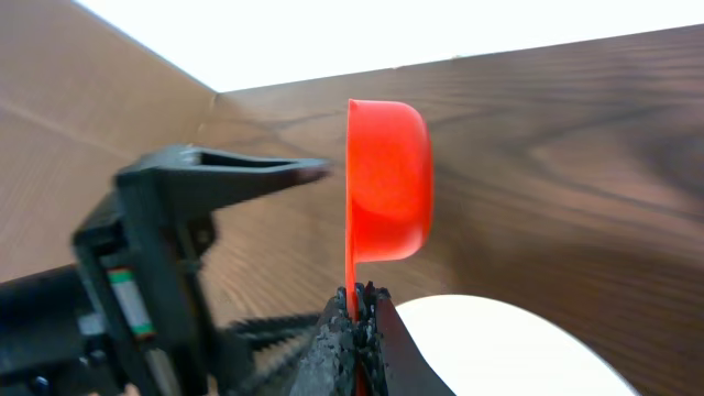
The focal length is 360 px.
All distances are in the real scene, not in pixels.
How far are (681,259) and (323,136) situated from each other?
0.378m

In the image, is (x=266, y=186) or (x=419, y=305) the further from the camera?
(x=419, y=305)

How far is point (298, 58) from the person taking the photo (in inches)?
20.72

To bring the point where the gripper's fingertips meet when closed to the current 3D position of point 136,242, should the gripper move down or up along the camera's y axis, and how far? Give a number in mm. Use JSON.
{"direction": "up", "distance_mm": 19}

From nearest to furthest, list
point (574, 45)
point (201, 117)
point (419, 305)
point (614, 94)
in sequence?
point (419, 305)
point (614, 94)
point (574, 45)
point (201, 117)

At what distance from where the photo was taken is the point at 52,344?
0.128 meters

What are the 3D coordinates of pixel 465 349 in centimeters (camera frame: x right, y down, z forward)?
(6.6, 8.7, 20.1)

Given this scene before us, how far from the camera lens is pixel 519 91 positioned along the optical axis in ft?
1.035

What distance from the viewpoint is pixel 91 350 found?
132mm

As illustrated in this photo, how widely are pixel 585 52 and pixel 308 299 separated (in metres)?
0.345

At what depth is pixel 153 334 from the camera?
134mm

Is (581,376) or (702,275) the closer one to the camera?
(581,376)

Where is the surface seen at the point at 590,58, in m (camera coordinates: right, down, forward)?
(0.195, -0.111, 0.285)

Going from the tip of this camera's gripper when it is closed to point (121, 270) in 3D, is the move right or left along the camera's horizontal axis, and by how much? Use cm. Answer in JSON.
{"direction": "left", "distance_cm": 7.9}

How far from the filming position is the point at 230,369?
184 millimetres

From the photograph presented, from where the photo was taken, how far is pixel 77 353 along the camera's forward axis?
130 millimetres

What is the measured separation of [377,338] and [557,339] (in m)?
0.114

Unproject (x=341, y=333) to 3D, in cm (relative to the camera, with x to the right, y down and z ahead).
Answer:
(-0.2, 2.9, 7.6)

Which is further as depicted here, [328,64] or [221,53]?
[221,53]

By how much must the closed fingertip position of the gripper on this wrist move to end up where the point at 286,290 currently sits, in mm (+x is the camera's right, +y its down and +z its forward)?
(-72, 76, 321)

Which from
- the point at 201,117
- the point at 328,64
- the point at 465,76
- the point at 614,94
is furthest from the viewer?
the point at 201,117

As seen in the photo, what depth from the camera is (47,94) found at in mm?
629

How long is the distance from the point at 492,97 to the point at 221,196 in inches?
11.20

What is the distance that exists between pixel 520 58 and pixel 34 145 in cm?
77.6

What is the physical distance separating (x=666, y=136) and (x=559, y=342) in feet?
0.591

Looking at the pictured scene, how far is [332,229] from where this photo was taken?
15.94 inches

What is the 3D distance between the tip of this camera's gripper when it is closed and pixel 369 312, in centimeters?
1.4
